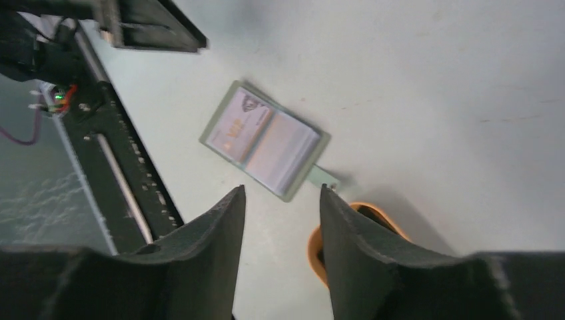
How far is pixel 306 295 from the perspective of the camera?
36.3 centimetres

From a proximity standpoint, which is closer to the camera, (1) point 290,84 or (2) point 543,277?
(2) point 543,277

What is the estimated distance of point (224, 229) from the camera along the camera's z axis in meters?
0.108

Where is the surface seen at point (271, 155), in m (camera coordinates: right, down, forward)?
(-0.018, -0.007, 0.381)

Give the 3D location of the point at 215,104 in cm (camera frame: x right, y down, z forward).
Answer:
(-10.4, -8.4, 43.2)

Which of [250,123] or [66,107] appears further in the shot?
[66,107]

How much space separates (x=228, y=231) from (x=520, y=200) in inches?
13.00

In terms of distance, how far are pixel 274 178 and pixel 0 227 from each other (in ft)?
1.893

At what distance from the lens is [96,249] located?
0.471 metres

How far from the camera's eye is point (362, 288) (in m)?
0.082

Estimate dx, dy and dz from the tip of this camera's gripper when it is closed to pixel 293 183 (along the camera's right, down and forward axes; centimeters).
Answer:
(1.3, 1.3, 22.4)

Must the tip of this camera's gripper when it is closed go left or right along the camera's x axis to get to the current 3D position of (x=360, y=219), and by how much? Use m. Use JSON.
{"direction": "right", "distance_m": 0.028}

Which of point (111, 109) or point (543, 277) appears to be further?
point (111, 109)

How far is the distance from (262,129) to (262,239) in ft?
0.490

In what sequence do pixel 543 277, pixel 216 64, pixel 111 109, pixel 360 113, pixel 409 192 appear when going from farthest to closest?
pixel 111 109
pixel 216 64
pixel 360 113
pixel 409 192
pixel 543 277

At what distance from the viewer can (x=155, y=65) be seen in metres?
0.476

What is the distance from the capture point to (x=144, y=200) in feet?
1.490

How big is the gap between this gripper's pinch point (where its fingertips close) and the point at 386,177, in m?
0.232

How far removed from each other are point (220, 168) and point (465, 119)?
12.60 inches

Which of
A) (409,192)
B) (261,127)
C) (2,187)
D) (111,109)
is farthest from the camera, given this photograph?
(2,187)

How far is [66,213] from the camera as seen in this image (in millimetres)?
501

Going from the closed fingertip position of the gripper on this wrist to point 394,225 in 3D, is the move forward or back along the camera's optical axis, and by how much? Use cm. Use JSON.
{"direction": "forward", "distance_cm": 17.9}

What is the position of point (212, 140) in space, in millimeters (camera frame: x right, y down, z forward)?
(-103, -28, 411)

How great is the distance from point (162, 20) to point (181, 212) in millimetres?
263

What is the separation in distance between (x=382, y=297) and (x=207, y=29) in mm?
473

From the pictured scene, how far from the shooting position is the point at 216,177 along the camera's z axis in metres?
0.419

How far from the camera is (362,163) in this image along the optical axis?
35.7cm
